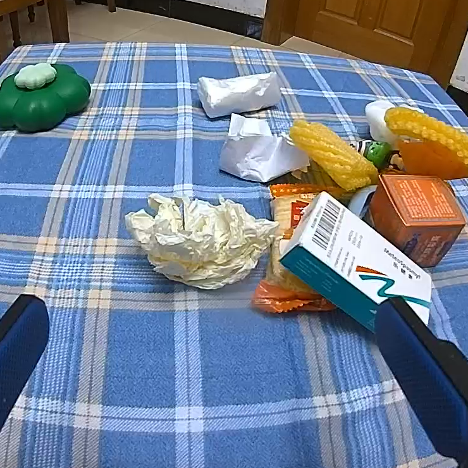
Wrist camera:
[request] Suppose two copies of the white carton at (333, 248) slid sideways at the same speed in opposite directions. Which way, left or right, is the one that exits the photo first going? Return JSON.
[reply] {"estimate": "right"}
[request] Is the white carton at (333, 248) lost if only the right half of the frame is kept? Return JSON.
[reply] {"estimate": "no"}
